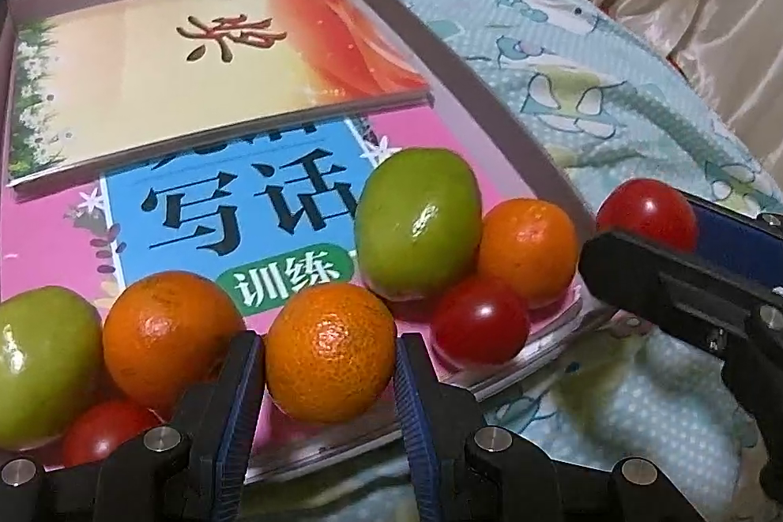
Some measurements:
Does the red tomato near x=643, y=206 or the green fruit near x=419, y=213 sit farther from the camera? Depth comparison of the red tomato near x=643, y=206 and the green fruit near x=419, y=213: the farther is the green fruit.
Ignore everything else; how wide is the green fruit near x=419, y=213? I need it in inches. Edge to edge, the green fruit near x=419, y=213 spans 1.6 inches.
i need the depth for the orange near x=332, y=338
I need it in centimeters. Measured from the camera, the orange near x=332, y=338 is 11.1 centimeters away.
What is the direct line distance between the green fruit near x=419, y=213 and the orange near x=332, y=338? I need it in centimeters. Between the green fruit near x=419, y=213 and the orange near x=332, y=338, the distance is 5.5 centimeters.
